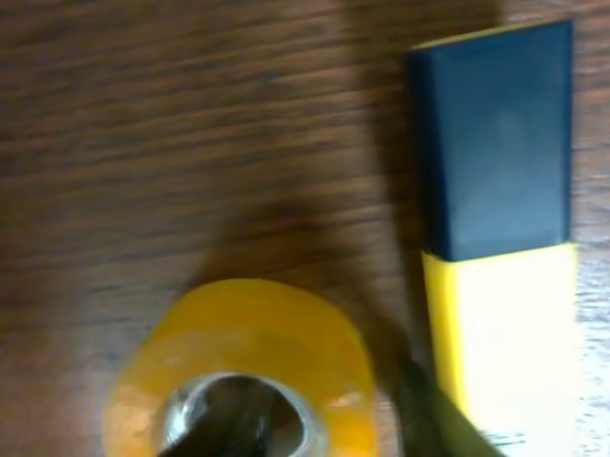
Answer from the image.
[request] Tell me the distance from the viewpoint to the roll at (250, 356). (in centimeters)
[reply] 7.5 centimeters
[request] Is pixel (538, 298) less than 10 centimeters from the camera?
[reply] Yes
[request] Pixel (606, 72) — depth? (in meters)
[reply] 0.070 meters
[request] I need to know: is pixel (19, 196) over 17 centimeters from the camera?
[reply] No
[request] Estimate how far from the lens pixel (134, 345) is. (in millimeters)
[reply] 100 millimeters
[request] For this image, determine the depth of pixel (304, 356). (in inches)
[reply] 2.9 inches
